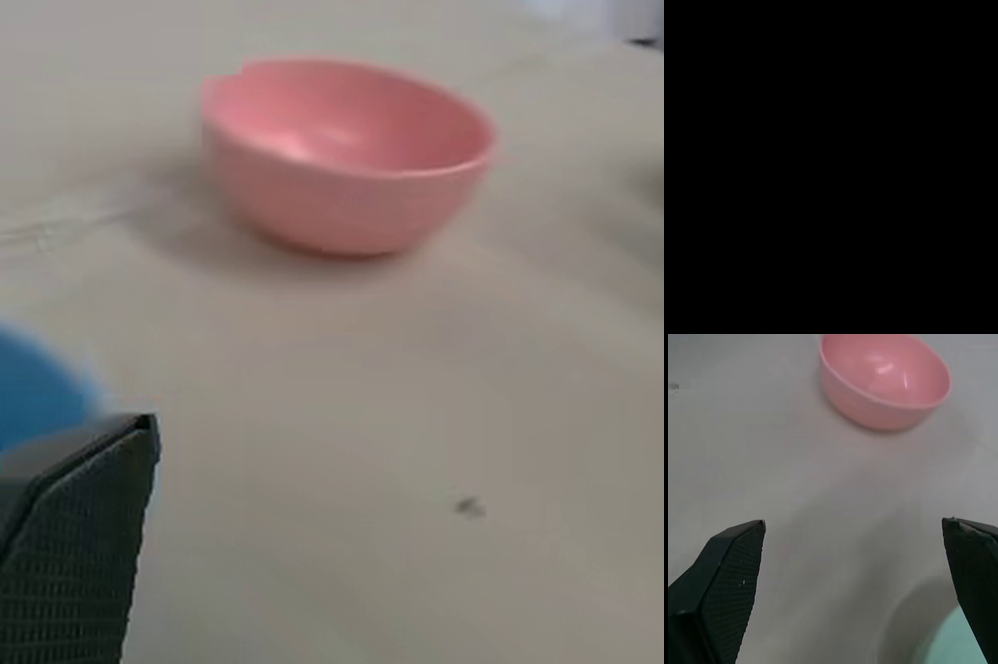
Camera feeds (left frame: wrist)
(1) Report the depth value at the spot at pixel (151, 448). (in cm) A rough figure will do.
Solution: 10 cm
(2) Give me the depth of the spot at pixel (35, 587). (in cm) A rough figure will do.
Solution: 7 cm
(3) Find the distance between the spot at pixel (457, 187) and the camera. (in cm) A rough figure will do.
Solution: 41 cm
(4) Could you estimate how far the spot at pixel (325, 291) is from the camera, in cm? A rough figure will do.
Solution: 41 cm
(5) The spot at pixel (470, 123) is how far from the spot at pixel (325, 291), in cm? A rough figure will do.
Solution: 11 cm
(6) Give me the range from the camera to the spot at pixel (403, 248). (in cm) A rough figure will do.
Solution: 44 cm
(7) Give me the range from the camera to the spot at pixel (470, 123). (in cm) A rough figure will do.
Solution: 45 cm
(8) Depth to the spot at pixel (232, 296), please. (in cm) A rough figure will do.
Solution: 40 cm
